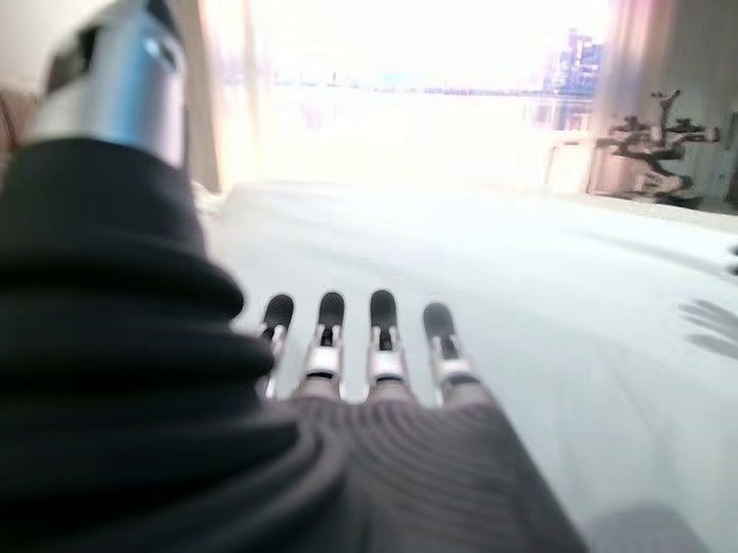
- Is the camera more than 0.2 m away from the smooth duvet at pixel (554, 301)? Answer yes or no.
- yes
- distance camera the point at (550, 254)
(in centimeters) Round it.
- 34 cm
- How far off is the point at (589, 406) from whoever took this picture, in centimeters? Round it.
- 21 cm
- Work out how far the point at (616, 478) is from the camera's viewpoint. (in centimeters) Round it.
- 18 cm
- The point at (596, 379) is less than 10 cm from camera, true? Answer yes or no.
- no
